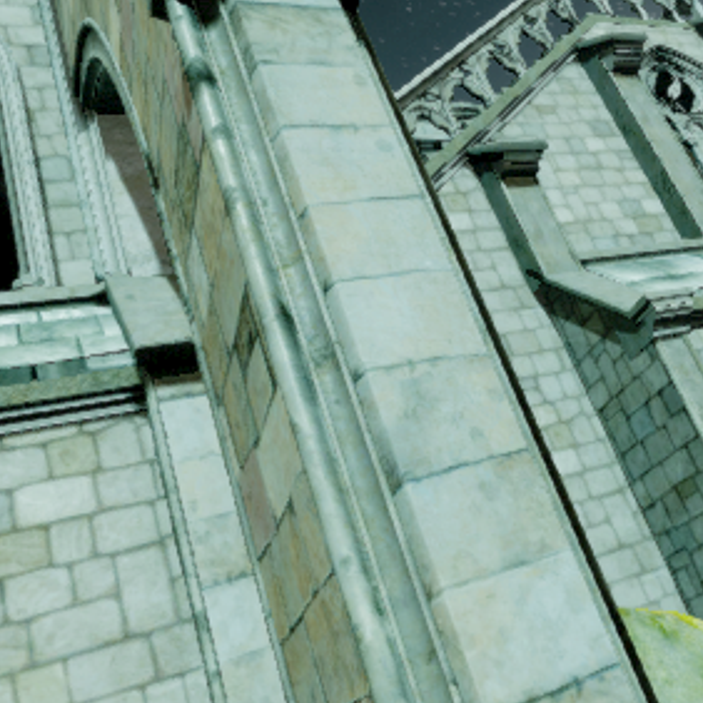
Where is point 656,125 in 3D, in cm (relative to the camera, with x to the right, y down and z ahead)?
(506, -374, 1243)

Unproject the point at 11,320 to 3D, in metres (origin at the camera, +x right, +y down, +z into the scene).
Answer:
(-2.90, -0.29, 7.67)

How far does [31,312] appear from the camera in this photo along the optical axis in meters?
7.88

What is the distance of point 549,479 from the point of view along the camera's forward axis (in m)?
2.77

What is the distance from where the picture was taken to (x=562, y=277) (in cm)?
1000

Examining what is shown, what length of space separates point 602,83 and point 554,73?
0.84m

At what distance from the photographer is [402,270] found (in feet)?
9.56

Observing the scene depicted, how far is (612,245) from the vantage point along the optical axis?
11.3 meters

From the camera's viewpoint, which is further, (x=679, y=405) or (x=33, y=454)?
(x=679, y=405)

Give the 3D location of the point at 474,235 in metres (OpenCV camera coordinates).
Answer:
(1.74, -1.60, 10.79)

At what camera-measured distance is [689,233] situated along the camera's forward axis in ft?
38.2

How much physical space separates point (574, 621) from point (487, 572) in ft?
1.02

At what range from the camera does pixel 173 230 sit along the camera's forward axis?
16.1 ft

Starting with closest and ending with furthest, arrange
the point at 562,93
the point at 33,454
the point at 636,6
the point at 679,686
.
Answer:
the point at 679,686 → the point at 33,454 → the point at 562,93 → the point at 636,6

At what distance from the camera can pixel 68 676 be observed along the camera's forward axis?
5.94 meters

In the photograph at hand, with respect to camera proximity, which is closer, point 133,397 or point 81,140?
point 133,397

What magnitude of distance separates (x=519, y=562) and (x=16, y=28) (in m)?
9.57

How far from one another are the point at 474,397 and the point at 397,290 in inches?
18.9

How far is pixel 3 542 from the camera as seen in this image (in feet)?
20.7

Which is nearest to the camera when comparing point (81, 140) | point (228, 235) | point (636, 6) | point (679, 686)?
point (228, 235)

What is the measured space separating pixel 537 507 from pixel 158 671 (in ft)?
14.3

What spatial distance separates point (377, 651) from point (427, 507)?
0.44 metres
